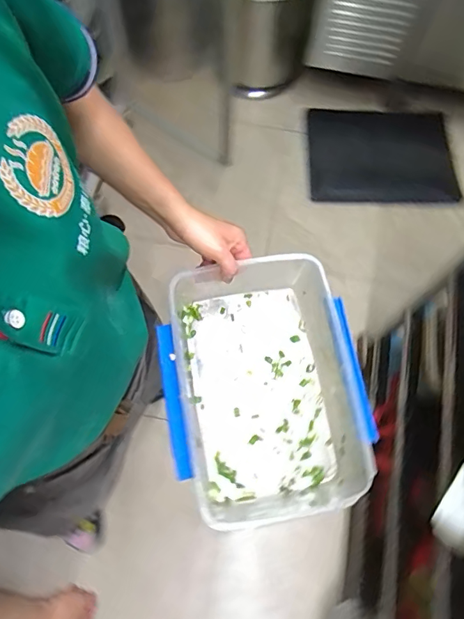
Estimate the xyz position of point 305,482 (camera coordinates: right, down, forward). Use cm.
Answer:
(9.6, 22.7, 59.2)

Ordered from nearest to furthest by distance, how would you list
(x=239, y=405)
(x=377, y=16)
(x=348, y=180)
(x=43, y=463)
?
(x=43, y=463), (x=239, y=405), (x=377, y=16), (x=348, y=180)

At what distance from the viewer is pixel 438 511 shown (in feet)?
2.377

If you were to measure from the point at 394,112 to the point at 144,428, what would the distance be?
1.616 metres

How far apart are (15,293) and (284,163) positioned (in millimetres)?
1686

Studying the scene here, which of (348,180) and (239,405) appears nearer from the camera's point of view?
(239,405)

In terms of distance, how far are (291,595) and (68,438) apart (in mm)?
1126

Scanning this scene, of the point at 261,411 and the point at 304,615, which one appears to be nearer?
the point at 261,411

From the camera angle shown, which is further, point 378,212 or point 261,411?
point 378,212

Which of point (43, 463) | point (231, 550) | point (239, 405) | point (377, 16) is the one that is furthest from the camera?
point (377, 16)

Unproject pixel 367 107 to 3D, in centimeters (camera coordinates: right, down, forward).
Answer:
(58.2, -86.8, 194.0)

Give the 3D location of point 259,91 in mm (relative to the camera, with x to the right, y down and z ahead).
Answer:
(117, -919, 1904)

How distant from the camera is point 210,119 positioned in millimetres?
1781

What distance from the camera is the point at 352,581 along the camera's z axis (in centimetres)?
115.4

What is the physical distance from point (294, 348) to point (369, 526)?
75.2cm

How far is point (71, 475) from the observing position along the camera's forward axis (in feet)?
1.777

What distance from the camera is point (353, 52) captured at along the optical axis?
63.59 inches

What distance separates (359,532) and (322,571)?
0.178 metres

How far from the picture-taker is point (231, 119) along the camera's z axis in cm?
185.6

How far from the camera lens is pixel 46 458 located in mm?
358

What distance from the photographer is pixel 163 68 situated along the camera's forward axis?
69.14 inches

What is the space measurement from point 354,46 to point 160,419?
1443 millimetres

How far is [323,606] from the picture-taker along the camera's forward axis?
119.0cm
